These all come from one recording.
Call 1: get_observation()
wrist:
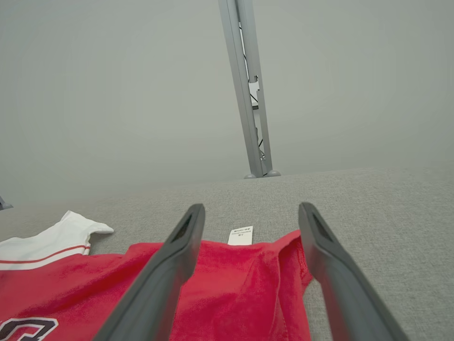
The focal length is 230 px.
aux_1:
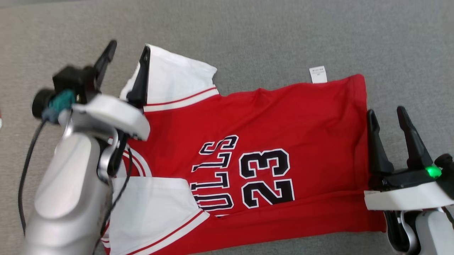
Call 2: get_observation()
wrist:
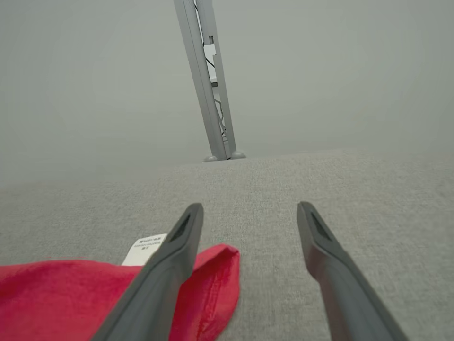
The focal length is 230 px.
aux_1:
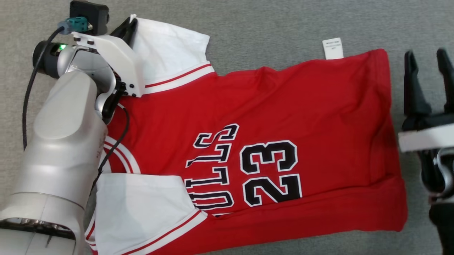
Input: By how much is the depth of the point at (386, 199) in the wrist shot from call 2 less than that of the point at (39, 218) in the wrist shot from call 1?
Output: 9.2in
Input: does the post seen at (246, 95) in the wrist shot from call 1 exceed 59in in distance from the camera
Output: No
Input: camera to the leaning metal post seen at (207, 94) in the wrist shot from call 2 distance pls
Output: 22.4in
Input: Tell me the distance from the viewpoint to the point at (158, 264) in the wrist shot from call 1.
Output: 2.9in
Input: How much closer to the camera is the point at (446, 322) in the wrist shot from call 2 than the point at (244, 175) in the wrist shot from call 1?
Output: 24.3in
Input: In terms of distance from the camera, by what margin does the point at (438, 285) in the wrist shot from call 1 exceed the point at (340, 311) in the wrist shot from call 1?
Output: 3.7in
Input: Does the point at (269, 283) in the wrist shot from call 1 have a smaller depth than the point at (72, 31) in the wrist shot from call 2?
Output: Yes
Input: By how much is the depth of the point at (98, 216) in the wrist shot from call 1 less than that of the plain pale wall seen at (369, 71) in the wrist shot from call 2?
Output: 4.6in
